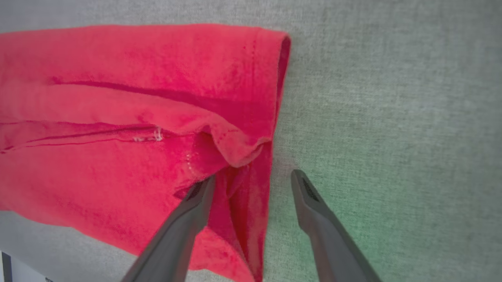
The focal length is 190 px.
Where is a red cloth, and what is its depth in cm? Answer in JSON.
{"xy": [182, 80], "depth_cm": 11.5}
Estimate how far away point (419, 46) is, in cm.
9.0
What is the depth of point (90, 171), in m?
0.146
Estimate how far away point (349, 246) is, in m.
0.062
